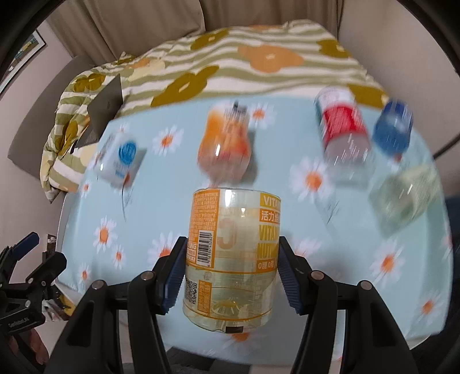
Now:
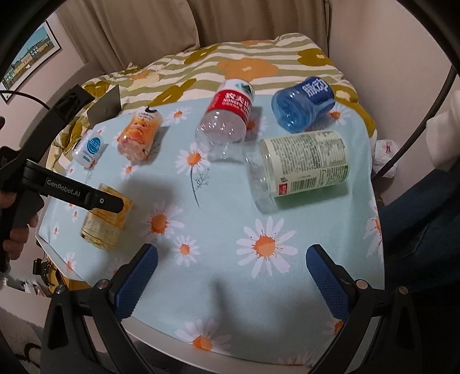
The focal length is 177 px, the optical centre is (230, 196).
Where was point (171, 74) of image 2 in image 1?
[179, 61]
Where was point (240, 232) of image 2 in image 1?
[373, 257]
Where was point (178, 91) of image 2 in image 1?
[197, 79]
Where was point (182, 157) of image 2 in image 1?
[296, 179]
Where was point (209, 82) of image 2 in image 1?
[236, 70]
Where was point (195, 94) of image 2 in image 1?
[224, 83]
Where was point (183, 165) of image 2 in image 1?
[302, 191]
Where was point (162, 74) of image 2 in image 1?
[167, 61]
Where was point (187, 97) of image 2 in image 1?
[214, 86]
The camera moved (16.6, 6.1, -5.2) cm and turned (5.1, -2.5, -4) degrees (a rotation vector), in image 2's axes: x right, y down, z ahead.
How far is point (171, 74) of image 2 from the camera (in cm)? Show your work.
Match in image 1: (179, 61)
Lens distortion: too large to triangulate
Depth by eye ≈ 85.5 cm
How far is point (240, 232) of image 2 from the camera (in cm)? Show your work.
Match in image 1: (373, 257)
Lens distortion: too large to triangulate
Depth by eye ≈ 19.1 cm
